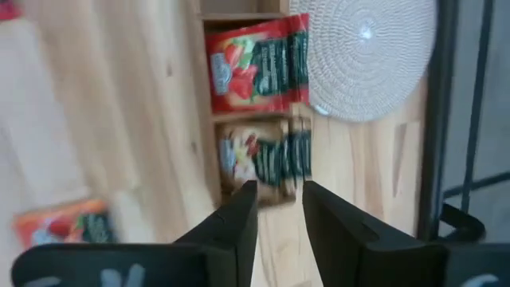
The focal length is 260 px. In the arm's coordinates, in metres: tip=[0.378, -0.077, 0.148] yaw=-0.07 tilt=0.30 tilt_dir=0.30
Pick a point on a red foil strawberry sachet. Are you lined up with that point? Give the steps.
Red foil strawberry sachet: pixel (256, 53)
Where the gripper would land: (228, 133)
Error right in the picture ≈ 0.022 m
Error up in the picture ≈ 0.065 m
Picture right, in the arm's axes = (cos(yaw), sin(yaw)) = (cos(-0.07), sin(-0.07)) = (0.998, -0.070)
Picture up, in the arm's axes = (-sin(yaw), cos(yaw)) = (0.070, 0.998)
Move = error right × picture right + error up × picture up = 0.022 × (0.998, -0.070) + 0.065 × (0.070, 0.998) = (0.027, 0.063) m
Target = tip + move = (0.378, -0.077) + (0.027, 0.063) = (0.405, -0.014) m
Length of the move = √(0.027² + 0.063²) = 0.069 m
Lined up (within 0.02 m)? 0.069 ≥ 0.02, so no
